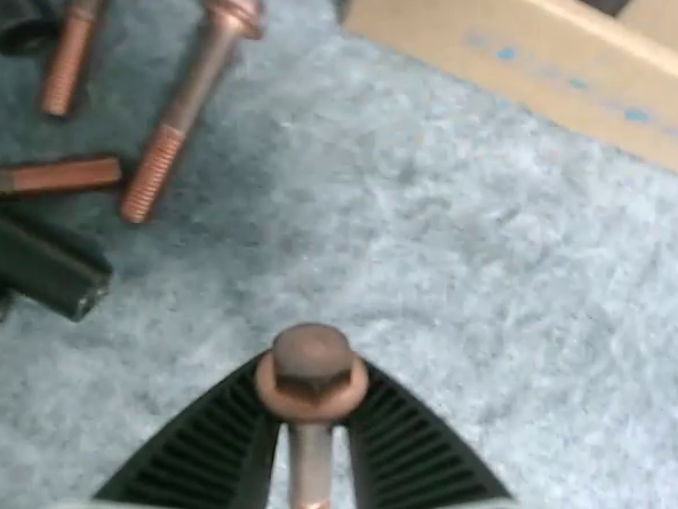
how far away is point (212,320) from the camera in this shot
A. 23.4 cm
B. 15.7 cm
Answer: B.
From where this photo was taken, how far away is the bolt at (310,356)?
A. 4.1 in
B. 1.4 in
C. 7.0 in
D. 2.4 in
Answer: A.
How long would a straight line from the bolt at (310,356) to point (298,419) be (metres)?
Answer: 0.013 m
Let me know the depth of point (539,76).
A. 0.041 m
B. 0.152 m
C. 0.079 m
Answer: B.
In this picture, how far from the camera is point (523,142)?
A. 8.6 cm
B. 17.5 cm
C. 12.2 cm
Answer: B.
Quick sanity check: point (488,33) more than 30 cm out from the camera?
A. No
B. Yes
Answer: A.
